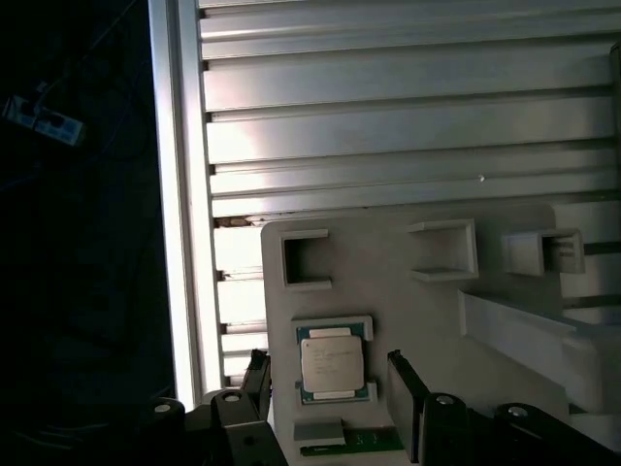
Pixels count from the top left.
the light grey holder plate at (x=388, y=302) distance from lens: 11.1 inches.
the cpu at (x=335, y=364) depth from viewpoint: 10.5 inches.
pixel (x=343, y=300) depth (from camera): 11.2 inches.
